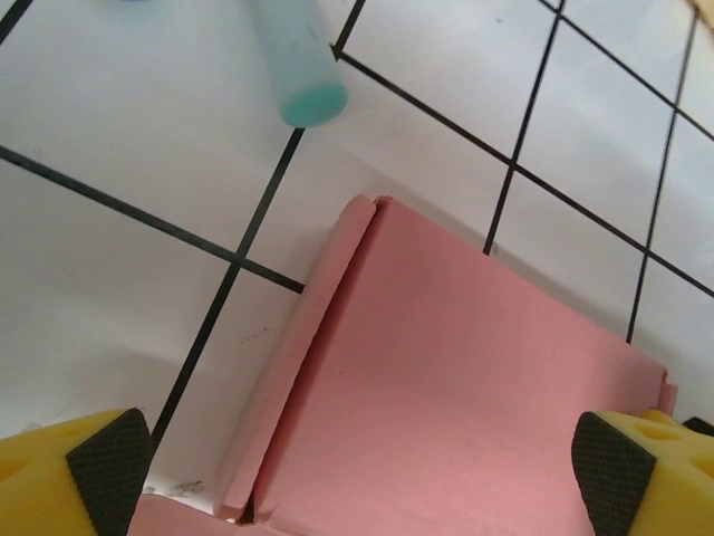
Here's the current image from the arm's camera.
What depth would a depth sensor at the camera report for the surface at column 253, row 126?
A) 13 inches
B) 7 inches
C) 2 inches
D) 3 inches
B) 7 inches
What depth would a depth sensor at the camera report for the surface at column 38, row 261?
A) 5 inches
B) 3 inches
A) 5 inches
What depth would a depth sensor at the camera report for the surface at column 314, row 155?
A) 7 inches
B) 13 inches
A) 7 inches
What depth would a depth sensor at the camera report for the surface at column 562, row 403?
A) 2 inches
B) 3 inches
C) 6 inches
C) 6 inches
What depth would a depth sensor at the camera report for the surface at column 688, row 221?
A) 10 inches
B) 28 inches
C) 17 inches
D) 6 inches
A) 10 inches
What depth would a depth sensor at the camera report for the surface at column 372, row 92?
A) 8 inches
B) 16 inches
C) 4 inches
A) 8 inches
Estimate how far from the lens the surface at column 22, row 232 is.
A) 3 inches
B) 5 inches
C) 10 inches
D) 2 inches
B) 5 inches
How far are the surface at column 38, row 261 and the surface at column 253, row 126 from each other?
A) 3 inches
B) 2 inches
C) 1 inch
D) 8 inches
A) 3 inches
